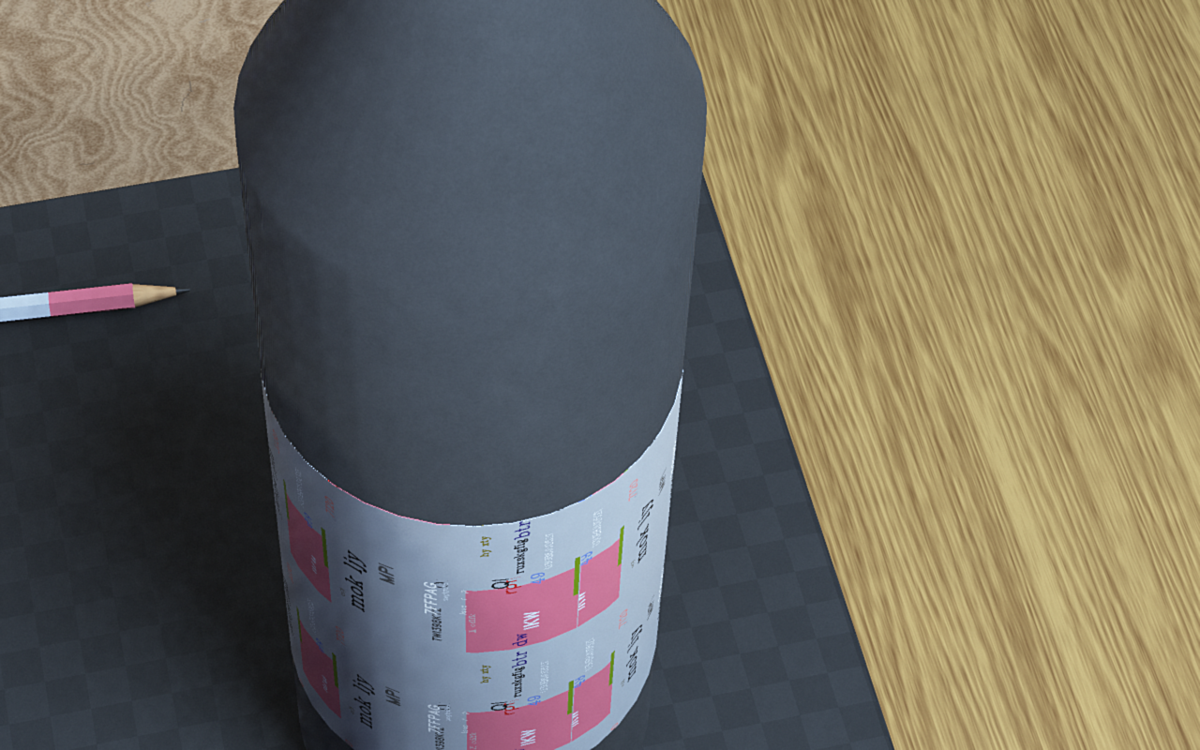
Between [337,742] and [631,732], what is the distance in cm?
7.1

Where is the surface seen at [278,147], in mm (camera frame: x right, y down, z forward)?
(-58, -41, 525)

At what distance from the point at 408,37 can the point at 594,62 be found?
3.4cm

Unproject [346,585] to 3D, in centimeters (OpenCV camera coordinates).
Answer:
(-5.4, 4.5, 61.9)

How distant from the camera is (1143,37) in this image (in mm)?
1796

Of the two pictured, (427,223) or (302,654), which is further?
(302,654)

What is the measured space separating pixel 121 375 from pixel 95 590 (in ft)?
0.219

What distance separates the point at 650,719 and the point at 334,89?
268mm

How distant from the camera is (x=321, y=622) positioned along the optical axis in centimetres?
64.4

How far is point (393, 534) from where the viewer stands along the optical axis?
59.1 cm

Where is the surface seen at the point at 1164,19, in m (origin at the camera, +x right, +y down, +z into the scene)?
(0.348, -0.219, 1.804)

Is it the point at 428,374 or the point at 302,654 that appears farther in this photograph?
the point at 302,654

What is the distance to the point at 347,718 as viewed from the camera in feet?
2.204

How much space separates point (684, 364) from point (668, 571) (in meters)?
0.066

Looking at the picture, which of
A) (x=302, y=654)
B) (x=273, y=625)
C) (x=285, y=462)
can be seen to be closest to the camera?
(x=285, y=462)

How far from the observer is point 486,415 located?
55.1 centimetres

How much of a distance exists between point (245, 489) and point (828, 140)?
39.89 inches

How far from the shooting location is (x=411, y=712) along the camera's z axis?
65.1 centimetres

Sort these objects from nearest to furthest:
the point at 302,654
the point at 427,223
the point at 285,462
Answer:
the point at 427,223 → the point at 285,462 → the point at 302,654

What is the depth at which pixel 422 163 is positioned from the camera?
50.8cm

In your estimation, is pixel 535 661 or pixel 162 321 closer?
pixel 535 661

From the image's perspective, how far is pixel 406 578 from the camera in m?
0.604

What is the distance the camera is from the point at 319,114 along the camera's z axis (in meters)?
0.515
